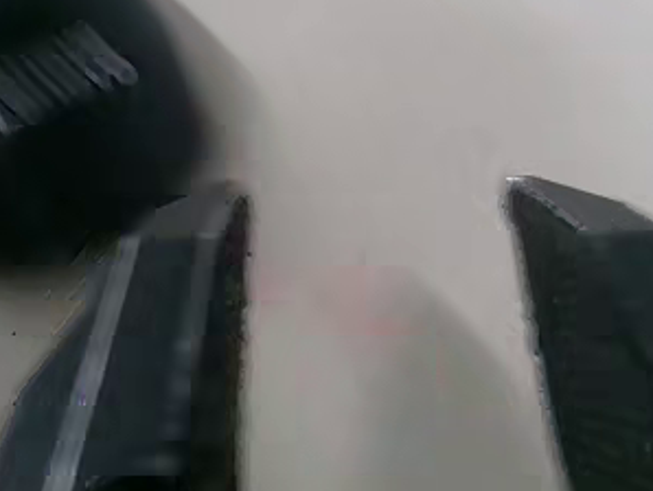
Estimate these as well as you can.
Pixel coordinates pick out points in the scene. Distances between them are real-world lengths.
Length of the straight line joining the point at <18, 64> and the point at <566, 211>? ~11.3 centimetres
Compare the depth of the point at <566, 211> and the point at <393, 316>. Which is farther? I'd go with the point at <393, 316>.
Order the point at <215, 139> and the point at <49, 380> by distance to the camera: which is closest? The nearer one is the point at <49, 380>.
Depth reading at the point at <18, 64>? About 15.7 centimetres from the camera.
how far away is the point at <393, 316> from the point at <187, 347> I'd say 8.0 centimetres.
Which is closest to the camera between the point at <187, 347> and the point at <33, 1>? I'd say the point at <187, 347>.
